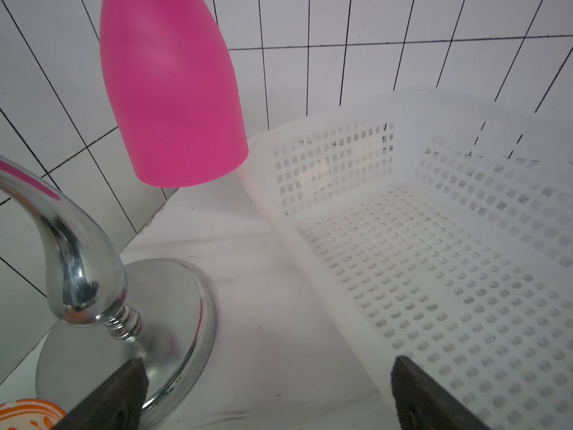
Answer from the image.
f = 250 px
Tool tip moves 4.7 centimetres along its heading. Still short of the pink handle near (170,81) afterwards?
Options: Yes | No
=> Yes
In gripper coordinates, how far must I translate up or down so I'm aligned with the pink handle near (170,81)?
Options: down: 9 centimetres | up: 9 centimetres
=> up: 9 centimetres
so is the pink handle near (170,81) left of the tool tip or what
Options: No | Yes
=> Yes
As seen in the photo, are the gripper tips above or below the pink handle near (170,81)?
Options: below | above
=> below
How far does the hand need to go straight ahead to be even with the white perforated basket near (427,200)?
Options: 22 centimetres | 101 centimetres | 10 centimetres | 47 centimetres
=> 22 centimetres
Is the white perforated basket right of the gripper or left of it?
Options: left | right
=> right
